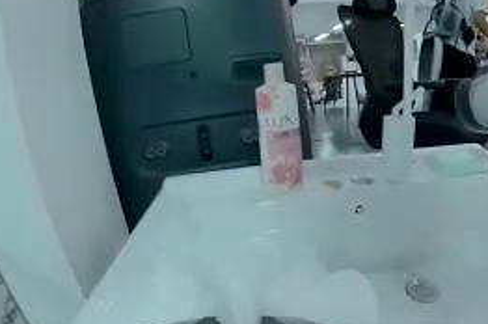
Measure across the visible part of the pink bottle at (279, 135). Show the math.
Physical span: about 21.0 cm
Opposite edges: (273, 63), (284, 189)
Span in the image = sqrt((284 - 273)^2 + (189 - 63)^2) = 126 px
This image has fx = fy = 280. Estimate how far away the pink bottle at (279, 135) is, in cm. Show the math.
Distance = focal length * physical span / span in the image = 280 * 21.0 / 126 = 46.7 cm
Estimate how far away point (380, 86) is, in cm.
116.0
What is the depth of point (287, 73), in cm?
65.1
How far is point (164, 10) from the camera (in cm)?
56.0
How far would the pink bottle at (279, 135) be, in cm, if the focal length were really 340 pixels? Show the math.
Distance = focal length * physical span / span in the image = 340 * 21.0 / 126 = 56.7 cm
